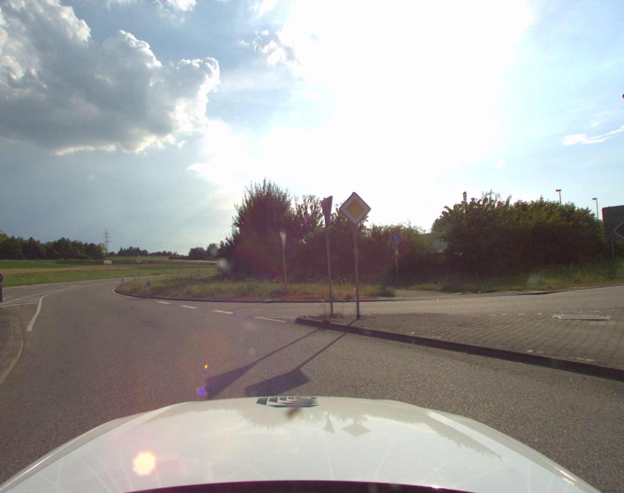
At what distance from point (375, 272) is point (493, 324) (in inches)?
667

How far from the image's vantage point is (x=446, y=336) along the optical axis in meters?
6.80

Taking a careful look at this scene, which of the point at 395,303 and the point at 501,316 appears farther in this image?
the point at 395,303

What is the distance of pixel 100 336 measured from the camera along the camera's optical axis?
852 centimetres

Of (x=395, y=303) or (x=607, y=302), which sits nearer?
(x=607, y=302)

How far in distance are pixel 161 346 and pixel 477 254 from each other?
72.3 ft

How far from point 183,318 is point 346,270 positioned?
15949 millimetres

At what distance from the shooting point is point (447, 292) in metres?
17.5

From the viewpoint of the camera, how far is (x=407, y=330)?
738 centimetres

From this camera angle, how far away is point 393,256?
77.9ft

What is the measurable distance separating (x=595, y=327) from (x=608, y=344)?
5.59ft

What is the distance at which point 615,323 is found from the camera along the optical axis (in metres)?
8.01

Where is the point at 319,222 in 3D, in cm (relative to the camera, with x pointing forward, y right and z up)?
(3241, 49, 208)

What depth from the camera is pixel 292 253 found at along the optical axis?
27532 mm

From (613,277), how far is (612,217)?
35.3ft

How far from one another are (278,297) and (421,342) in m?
11.0

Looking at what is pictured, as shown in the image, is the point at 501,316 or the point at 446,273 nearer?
the point at 501,316

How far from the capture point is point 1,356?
20.5 feet

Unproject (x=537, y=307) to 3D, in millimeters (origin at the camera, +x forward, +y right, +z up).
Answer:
(10858, 6227, -1706)

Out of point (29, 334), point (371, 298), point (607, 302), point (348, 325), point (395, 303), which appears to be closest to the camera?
point (348, 325)

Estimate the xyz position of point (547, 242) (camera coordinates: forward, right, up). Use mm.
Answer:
(27956, 16630, 221)

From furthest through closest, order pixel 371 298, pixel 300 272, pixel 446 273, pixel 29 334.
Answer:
pixel 300 272, pixel 446 273, pixel 371 298, pixel 29 334

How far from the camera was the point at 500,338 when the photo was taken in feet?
21.3
